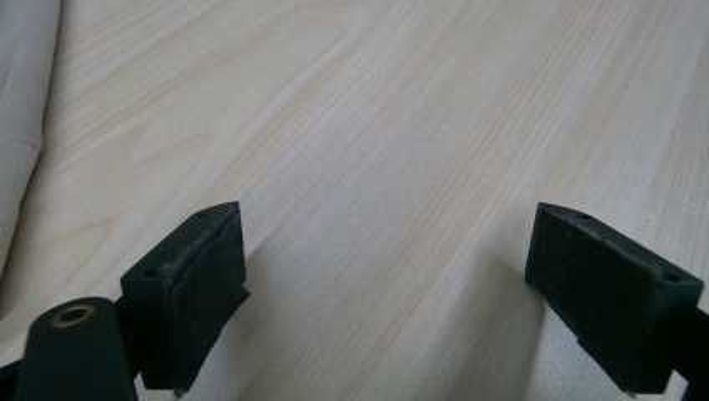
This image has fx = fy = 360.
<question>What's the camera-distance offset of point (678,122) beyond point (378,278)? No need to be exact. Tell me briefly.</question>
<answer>Close to 0.03 metres.</answer>
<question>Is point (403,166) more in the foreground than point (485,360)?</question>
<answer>No.</answer>
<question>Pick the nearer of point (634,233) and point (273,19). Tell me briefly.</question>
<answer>Pretty sure it's point (634,233).</answer>
